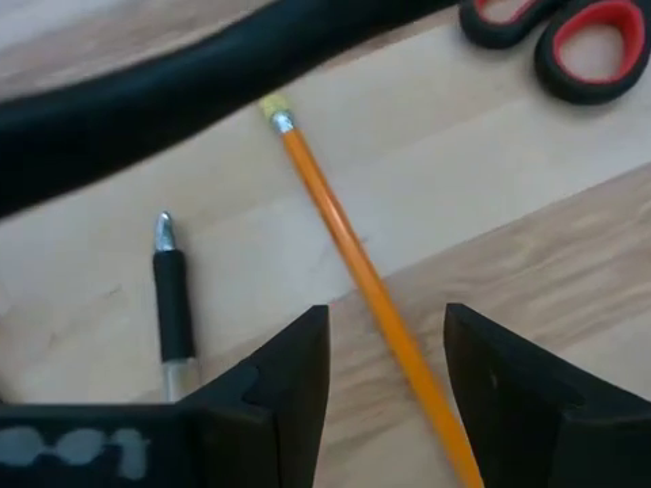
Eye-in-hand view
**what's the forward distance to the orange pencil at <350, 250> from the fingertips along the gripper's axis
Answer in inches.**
2.1 in.

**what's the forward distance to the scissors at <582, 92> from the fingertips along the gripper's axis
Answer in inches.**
3.0 in.

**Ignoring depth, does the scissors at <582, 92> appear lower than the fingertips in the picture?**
No.

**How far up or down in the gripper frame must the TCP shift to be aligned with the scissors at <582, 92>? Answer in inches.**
2.1 in up.

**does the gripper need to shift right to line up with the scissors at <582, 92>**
Yes.

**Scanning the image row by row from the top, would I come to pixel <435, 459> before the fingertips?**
No.

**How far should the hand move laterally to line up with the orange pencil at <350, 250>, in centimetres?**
1.1 cm left.

